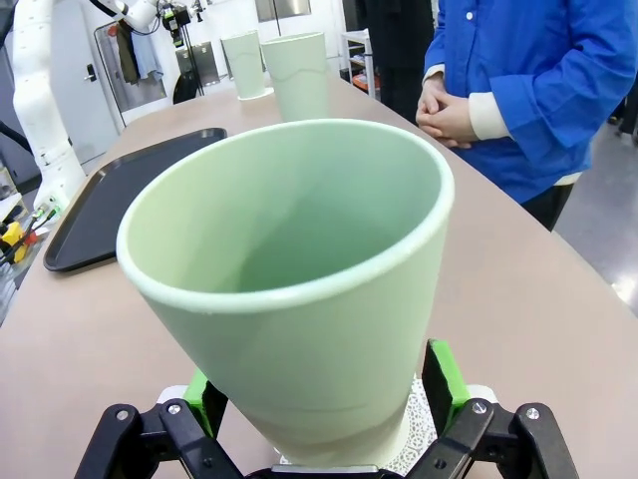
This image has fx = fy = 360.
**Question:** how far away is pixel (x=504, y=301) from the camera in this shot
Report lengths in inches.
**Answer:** ~9.7 in

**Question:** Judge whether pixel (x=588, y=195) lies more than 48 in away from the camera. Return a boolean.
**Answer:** true

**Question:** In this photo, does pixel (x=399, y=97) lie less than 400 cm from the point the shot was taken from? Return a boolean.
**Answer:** true

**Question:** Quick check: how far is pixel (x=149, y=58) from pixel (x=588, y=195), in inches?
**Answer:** ~165.3 in

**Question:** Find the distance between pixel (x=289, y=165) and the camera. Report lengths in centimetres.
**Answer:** ~11.6 cm

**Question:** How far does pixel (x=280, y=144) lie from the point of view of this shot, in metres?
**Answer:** ~0.113 m

